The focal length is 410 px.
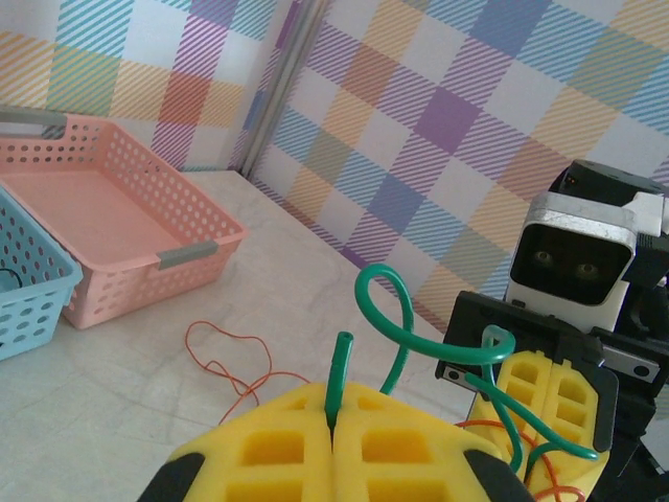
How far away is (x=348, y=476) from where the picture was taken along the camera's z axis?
5.8 centimetres

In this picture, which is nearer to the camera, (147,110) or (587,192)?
(587,192)

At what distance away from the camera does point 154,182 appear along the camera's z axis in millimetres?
565

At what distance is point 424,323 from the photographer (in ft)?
2.343

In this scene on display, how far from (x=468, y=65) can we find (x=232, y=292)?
53.8cm

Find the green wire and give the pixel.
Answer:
(337, 368)

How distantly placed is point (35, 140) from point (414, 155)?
587mm

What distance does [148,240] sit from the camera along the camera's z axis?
0.534 meters

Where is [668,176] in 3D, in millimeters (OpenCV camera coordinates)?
(491, -110, 587)

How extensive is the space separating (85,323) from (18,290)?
9.8 cm

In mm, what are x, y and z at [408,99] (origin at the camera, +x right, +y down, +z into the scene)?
(145, -278, 747)

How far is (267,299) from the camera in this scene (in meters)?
0.557

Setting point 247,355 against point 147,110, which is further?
point 147,110

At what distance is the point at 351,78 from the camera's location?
31.21 inches

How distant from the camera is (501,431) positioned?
6.38 inches

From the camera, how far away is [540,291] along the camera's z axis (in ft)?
0.646

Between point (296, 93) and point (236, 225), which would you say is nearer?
point (236, 225)

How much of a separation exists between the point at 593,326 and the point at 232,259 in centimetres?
47.6
